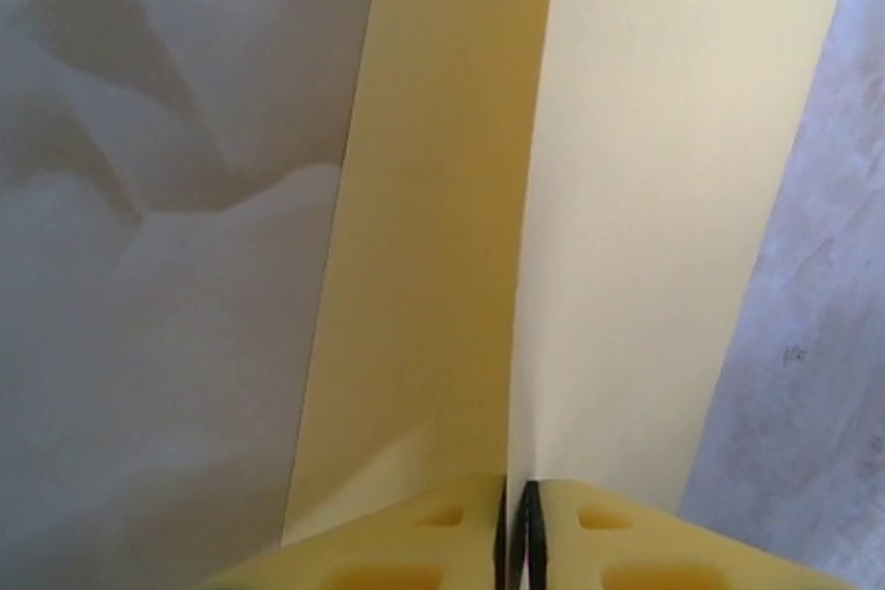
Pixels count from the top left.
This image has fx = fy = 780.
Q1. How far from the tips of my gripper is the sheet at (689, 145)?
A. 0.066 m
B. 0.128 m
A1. A. 0.066 m

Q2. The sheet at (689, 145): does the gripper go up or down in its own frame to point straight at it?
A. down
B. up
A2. B. up

